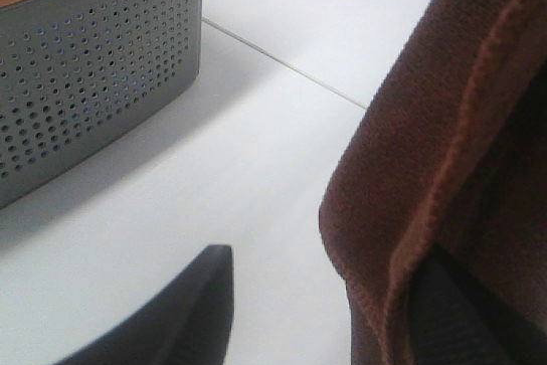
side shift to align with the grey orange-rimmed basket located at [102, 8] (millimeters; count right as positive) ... -155
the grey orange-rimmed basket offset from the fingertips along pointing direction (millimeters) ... 286
